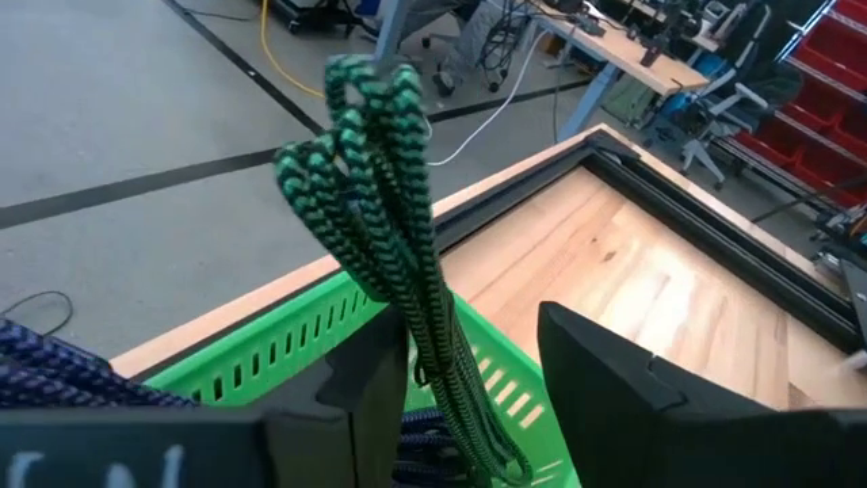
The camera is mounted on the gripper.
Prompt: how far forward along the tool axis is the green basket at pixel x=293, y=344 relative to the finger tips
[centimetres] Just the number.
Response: 4.6

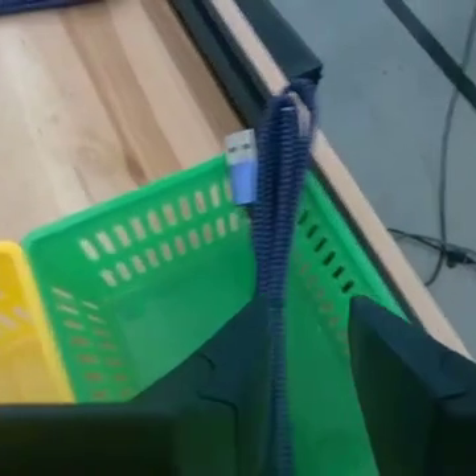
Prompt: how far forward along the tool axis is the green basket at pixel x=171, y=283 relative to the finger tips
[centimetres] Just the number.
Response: 9.0

